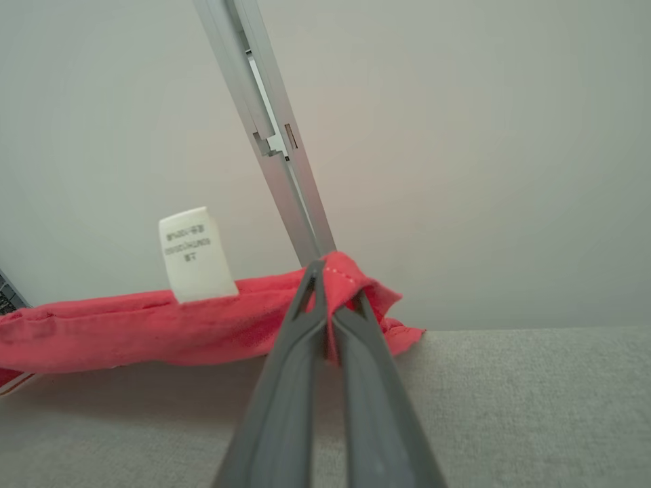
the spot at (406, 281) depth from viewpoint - 0.559 m
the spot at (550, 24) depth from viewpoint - 0.347 m
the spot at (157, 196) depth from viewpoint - 0.614 m
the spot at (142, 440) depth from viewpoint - 0.227 m
